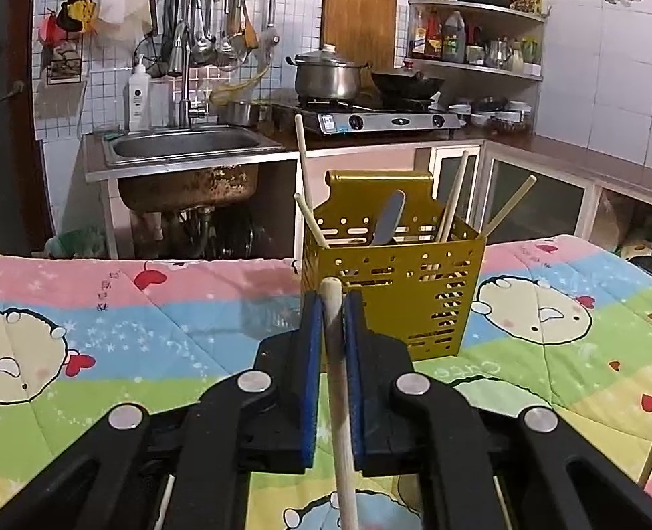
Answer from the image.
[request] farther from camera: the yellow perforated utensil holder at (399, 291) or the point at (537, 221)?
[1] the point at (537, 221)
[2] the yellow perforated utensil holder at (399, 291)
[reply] [1]
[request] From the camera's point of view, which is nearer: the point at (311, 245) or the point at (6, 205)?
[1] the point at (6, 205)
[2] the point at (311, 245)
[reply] [2]
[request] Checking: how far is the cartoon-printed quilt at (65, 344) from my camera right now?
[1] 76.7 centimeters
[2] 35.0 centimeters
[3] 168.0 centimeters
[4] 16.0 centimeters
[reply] [2]
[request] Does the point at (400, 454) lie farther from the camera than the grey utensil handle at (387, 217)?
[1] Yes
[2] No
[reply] [2]
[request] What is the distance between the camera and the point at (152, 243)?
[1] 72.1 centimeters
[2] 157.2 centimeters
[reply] [2]
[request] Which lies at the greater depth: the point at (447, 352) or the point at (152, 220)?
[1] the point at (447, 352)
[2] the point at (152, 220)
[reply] [2]
